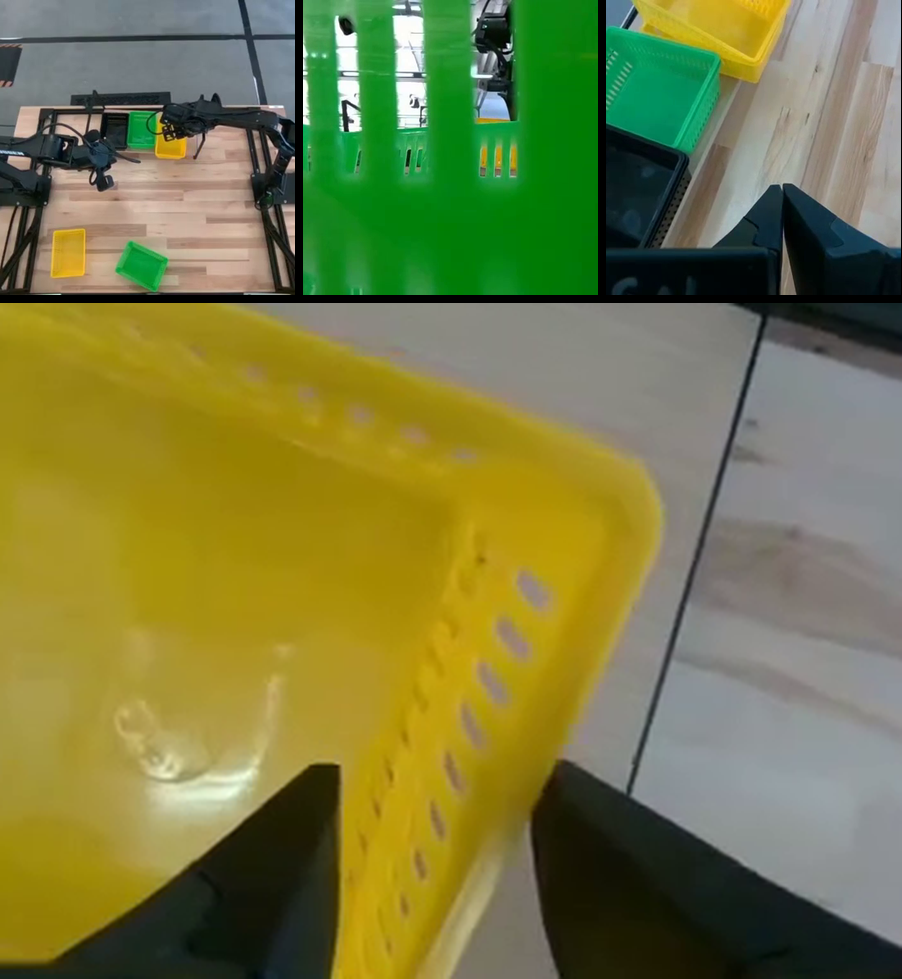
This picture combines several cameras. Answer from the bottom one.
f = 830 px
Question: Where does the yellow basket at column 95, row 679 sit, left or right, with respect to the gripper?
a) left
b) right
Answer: a)

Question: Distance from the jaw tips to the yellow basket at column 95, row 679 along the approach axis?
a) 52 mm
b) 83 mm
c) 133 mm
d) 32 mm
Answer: b)

